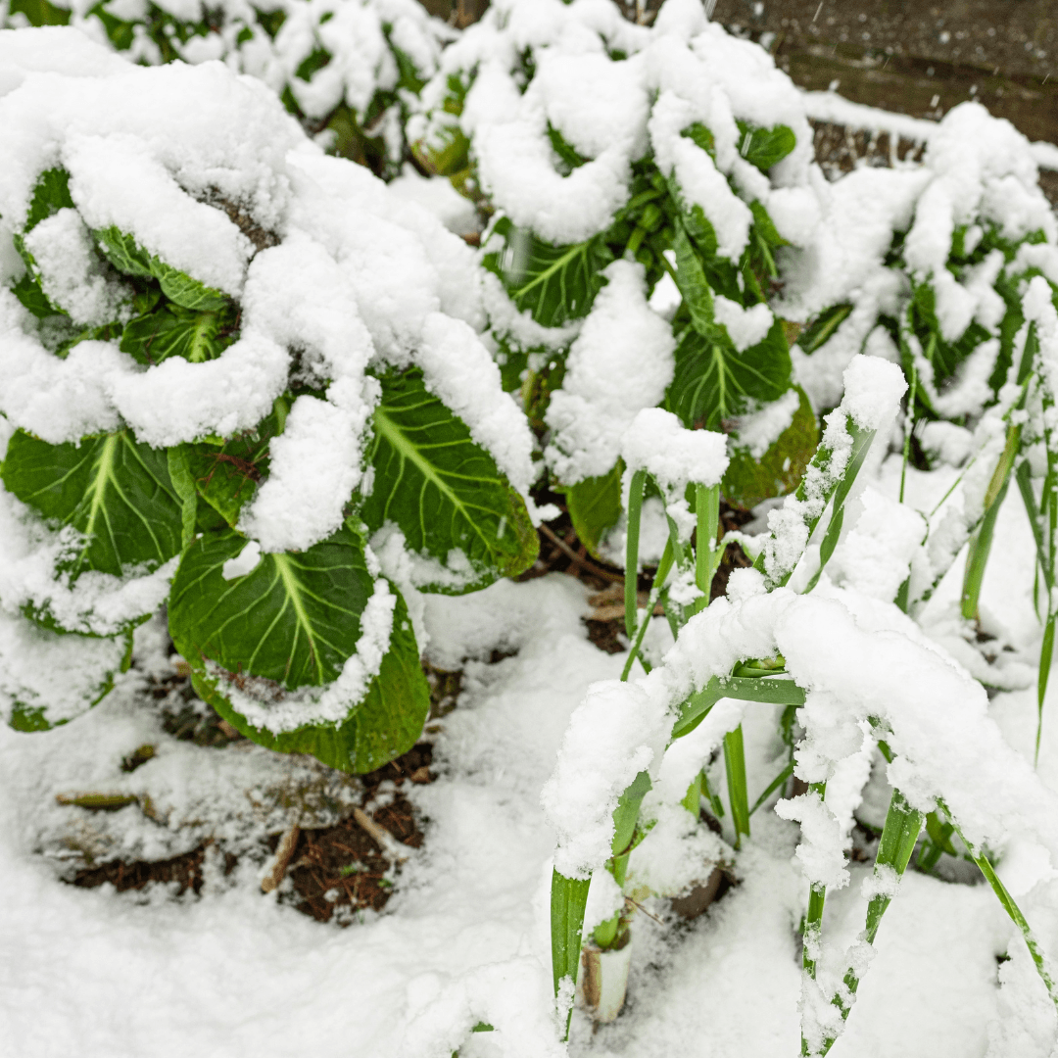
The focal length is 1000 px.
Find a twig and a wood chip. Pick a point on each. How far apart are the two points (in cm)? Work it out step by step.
Twig: pixel (578, 557), depth ≈ 113.1 cm
Wood chip: pixel (281, 859), depth ≈ 84.3 cm
Difference in the image plane ≈ 36.2 cm
Depth difference = 113.1 − 84.3 = 28.8 cm
Straight-line distance = √(difference in the image plane² + depth difference²) = √(36.2² + 28.8²) = 46.3 cm
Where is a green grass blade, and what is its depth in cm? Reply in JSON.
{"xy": [988, 525], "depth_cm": 84.8}
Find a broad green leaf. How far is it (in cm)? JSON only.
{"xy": [364, 719], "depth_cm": 80.5}
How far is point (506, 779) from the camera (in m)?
0.90
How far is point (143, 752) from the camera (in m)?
0.91
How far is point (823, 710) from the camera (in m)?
0.49
